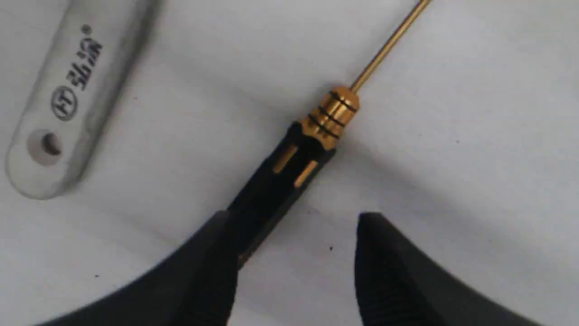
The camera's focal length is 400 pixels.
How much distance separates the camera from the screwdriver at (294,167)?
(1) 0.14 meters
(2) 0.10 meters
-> 1
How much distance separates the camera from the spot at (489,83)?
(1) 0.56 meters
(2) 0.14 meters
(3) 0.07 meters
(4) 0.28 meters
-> 2
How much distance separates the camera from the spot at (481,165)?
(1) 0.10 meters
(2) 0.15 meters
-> 2
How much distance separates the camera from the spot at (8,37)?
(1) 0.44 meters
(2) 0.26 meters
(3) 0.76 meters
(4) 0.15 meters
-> 4
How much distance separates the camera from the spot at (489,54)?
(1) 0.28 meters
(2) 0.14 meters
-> 2
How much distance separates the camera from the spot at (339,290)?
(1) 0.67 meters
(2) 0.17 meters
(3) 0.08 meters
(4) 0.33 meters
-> 2
